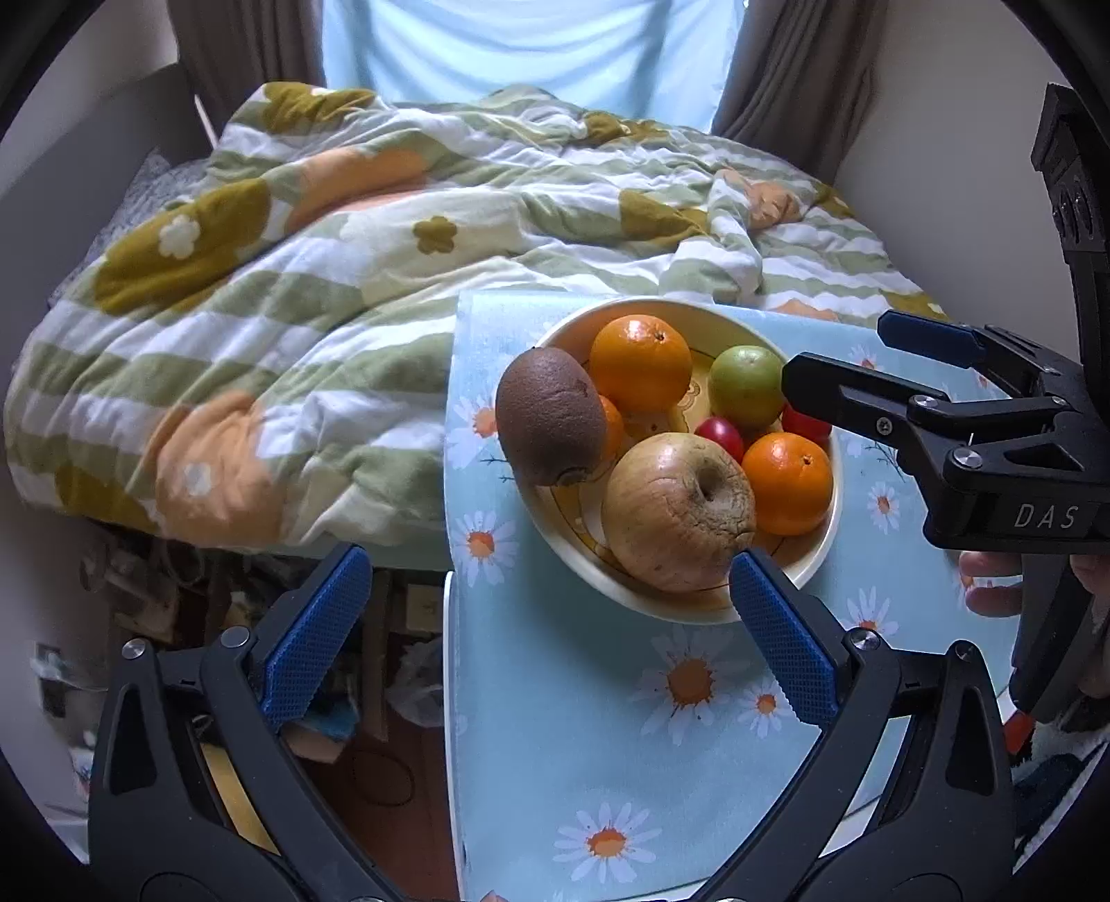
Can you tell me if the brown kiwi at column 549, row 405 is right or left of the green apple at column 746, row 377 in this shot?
left

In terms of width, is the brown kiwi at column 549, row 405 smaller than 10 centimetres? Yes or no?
yes

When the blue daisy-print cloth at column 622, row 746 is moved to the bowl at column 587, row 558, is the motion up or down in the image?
up

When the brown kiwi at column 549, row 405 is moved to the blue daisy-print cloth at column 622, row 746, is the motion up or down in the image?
down

